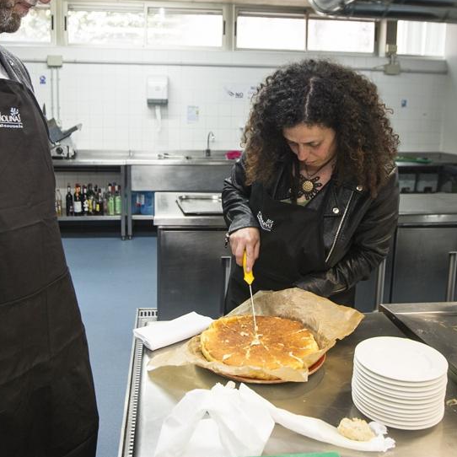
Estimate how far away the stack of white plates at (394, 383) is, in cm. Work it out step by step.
Opposite edges: (350, 383), (447, 383)
Physical size ≈ 18.2 cm
Apparent size = 447 − 350 = 97 px
Focal length ≈ 500 px
Distance from the camera = focal length × physical size ÷ apparent size = 500 × 18.2 ÷ 97 = 93.8 cm
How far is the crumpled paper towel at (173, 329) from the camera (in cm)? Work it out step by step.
Opposite edges: (139, 341), (209, 317)
Physical size ≈ 18.6 cm
Apparent size = √((209 − 139)² + (341 − 317)²) = 74 px
Distance from the camera = focal length × physical size ÷ apparent size = 500 × 18.6 ÷ 74 = 125.7 cm
